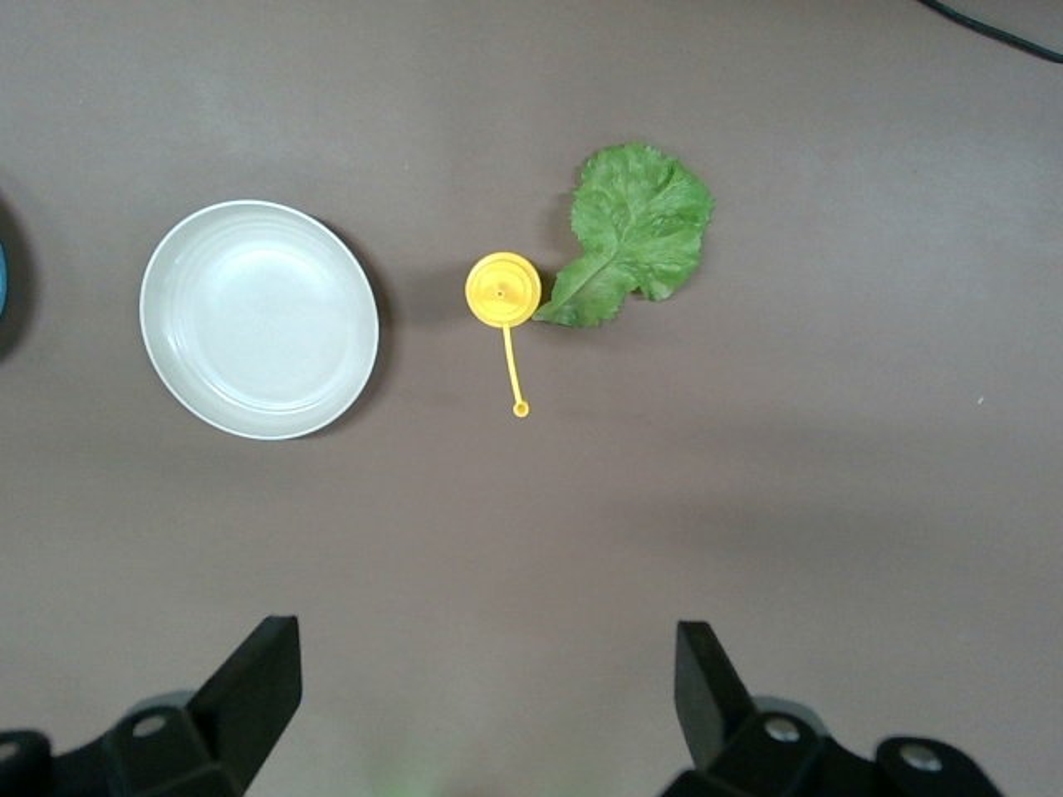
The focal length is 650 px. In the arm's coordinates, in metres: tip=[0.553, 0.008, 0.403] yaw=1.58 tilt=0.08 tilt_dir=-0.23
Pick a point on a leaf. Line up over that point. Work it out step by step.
Leaf: at (640, 208)
Spot straight below the gripper: (527, 379)
Offset right in the image ≈ 0.092 m
Offset up in the image ≈ 0.142 m
Image right, in the arm's axes = (cos(yaw), sin(yaw)) = (cos(1.58), sin(1.58)) = (-0.009, 1.000)
Image up, in the arm's axes = (-sin(yaw), cos(yaw)) = (-1.000, -0.009)
Move = offset right × image right + offset up × image up = 0.092 × (-0.009, 1.000) + 0.142 × (-1.000, -0.009) = (-0.143, 0.091) m
Target = tip + move = (0.553, 0.008) + (-0.143, 0.091) = (0.410, 0.099) m
Distance to move = √((-0.143)² + 0.091²) = 0.169 m
Lined up before moving (within 0.02 m)? 0.169 ≥ 0.02, so no
